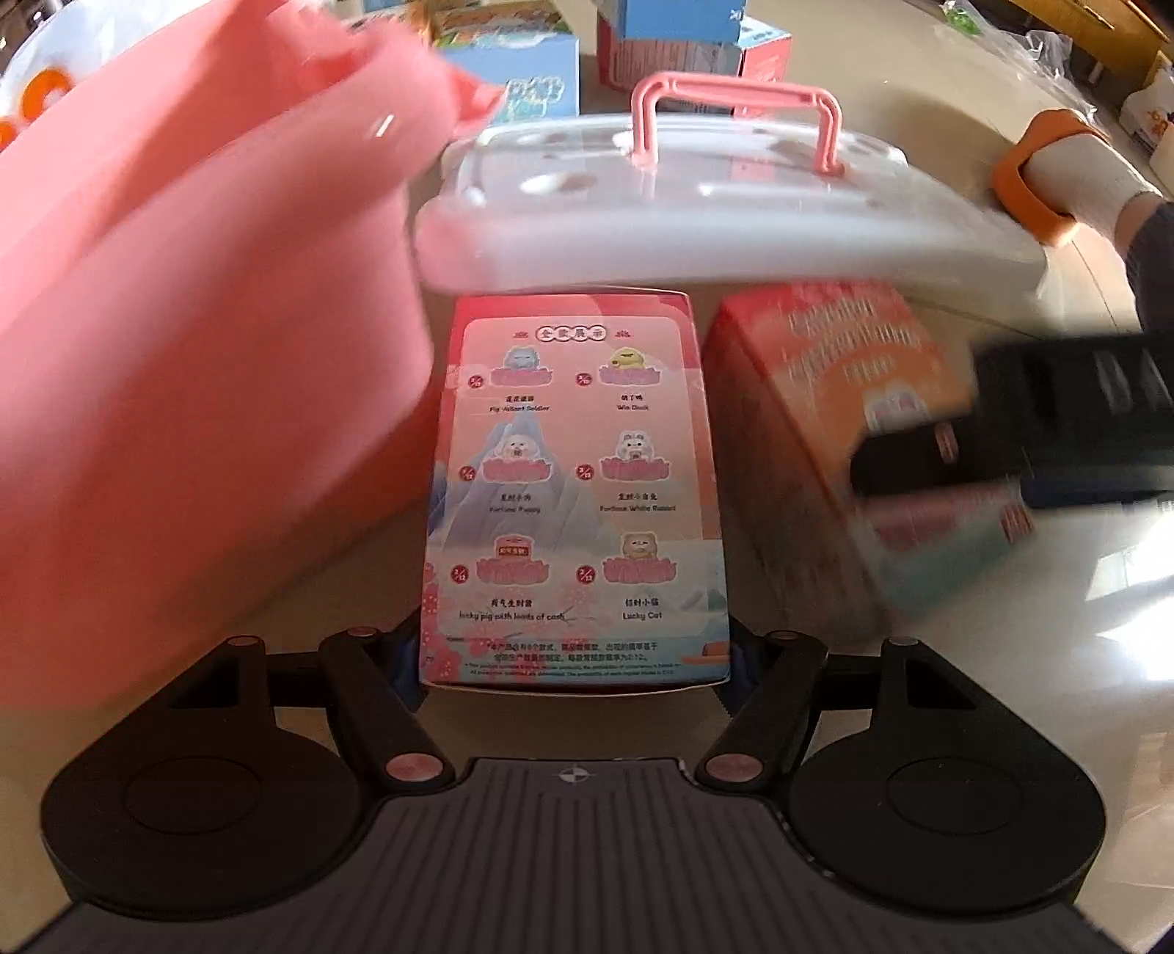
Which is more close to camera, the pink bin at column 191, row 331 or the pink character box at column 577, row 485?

the pink bin

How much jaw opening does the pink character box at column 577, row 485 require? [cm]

approx. 6.5cm

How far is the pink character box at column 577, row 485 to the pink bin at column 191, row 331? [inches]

approx. 3.3in

